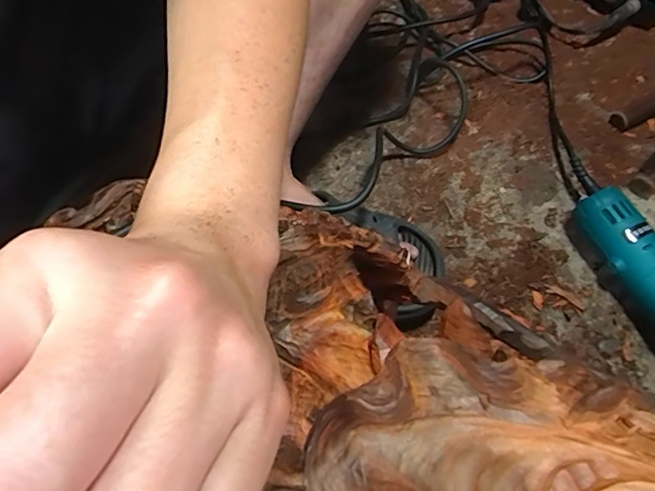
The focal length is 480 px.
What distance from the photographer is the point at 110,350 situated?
0.090 metres

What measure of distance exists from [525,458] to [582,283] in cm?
34.1

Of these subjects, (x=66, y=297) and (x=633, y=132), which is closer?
(x=66, y=297)

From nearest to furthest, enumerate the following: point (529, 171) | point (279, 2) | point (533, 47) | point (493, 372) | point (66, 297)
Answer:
point (66, 297), point (493, 372), point (279, 2), point (529, 171), point (533, 47)

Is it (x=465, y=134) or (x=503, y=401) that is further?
(x=465, y=134)

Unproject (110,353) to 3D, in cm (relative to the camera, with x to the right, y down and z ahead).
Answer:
(-3.9, 1.9, 8.9)

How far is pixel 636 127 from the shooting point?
20.45 inches

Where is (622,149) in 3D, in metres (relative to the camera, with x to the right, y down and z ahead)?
(0.330, -0.108, 0.509)

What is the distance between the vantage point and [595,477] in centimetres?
15.5

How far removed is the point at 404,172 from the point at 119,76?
28.6 centimetres

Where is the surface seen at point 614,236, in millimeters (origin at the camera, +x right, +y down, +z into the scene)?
(264, -8, 419)

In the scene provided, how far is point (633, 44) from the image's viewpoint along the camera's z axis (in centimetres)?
57.3

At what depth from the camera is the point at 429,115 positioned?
548 millimetres

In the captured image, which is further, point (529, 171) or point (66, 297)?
point (529, 171)

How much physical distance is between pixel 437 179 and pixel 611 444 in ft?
1.235

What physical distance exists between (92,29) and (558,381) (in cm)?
36.4

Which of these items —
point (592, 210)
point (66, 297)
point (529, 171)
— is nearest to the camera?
point (66, 297)

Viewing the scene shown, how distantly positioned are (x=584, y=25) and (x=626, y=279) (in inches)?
14.49

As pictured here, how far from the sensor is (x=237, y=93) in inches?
8.17

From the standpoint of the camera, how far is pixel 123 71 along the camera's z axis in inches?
14.29

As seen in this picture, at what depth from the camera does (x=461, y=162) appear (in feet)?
1.702

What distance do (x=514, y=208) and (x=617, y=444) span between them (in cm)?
35.7

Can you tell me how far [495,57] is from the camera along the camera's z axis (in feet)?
1.884
